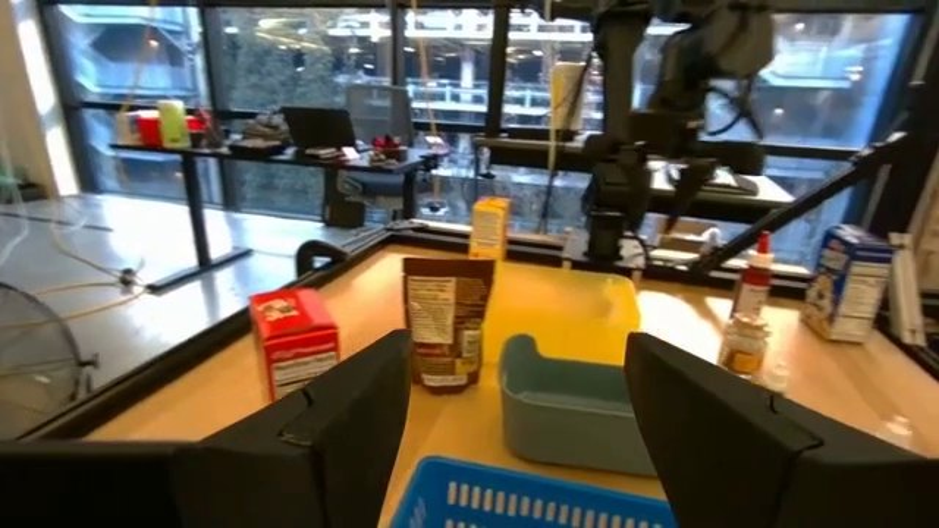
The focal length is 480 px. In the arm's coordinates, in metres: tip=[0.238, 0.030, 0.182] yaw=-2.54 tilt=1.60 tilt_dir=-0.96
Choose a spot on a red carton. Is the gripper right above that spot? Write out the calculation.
Red carton: pixel (291, 320)
Going straight down, the gripper lands: below the image
Error right in the image ~ -0.114 m
Error up in the image ~ 0.158 m
Image right, in the arm's axes = (cos(yaw), sin(yaw)) = (cos(-2.54), sin(-2.54)) = (-0.824, -0.566)
Image up, in the arm's axes = (-sin(yaw), cos(yaw)) = (0.566, -0.824)
Move = error right * image right + error up * image up = -0.114 * (-0.824, -0.566) + 0.158 * (0.566, -0.824) = (0.183, -0.066) m
Goal = tip + move = (0.238, 0.030) + (0.183, -0.066) = (0.421, -0.036) m
Length of the move = sqrt(0.183**2 + (-0.066)**2) = 0.195 m
Lined up (within 0.02 m)? 0.195 >= 0.02, so no
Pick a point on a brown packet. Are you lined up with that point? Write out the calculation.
Brown packet: pixel (448, 283)
Going straight down, the gripper lands: below the image
Error right in the image ~ -0.027 m
Error up in the image ~ 0.279 m
Image right, in the arm's axes = (cos(yaw), sin(yaw)) = (cos(-2.54), sin(-2.54)) = (-0.824, -0.566)
Image up, in the arm's axes = (-sin(yaw), cos(yaw)) = (0.566, -0.824)
Move = error right * image right + error up * image up = -0.027 * (-0.824, -0.566) + 0.279 * (0.566, -0.824) = (0.180, -0.215) m
Goal = tip + move = (0.238, 0.030) + (0.180, -0.215) = (0.418, -0.185) m
Length of the move = sqrt(0.180**2 + (-0.215)**2) = 0.280 m
Lined up (within 0.02 m)? 0.280 >= 0.02, so no
